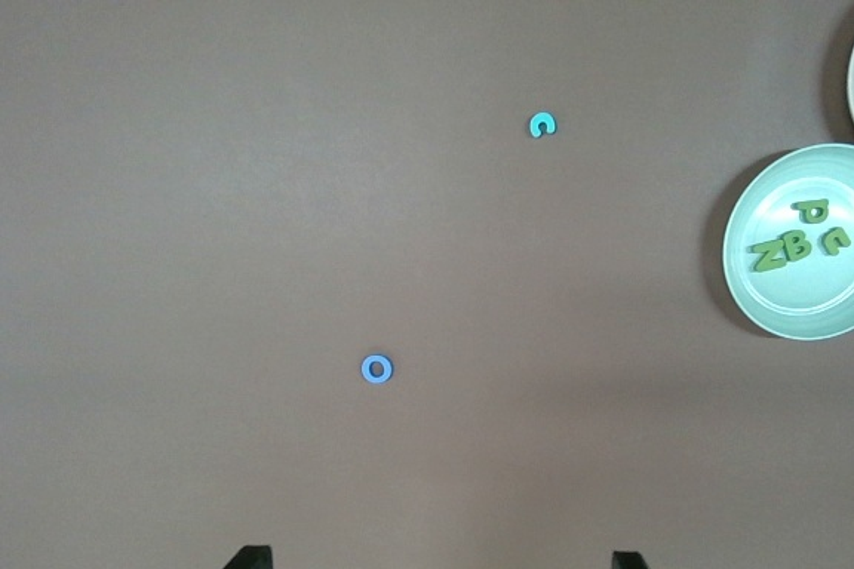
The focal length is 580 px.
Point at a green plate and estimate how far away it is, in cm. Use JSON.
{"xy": [822, 230], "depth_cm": 60.0}
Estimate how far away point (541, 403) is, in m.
0.652
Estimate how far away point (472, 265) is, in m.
0.617
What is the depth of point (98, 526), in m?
0.692
